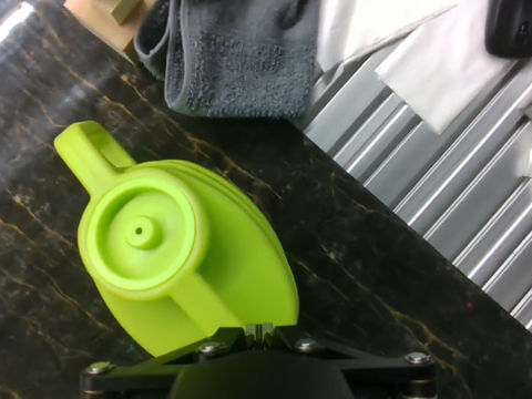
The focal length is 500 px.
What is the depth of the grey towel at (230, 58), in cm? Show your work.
Actual span ≈ 15.2 cm
Opposite edges: (141, 58), (314, 58)
Span in pixels = 314 - 141 = 173 px
Distance = focal length * actual span / span in pixels = 500 * 15.2 / 173 = 43.9 cm
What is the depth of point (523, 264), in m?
0.496
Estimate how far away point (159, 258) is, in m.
0.305
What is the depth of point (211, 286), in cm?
32.6
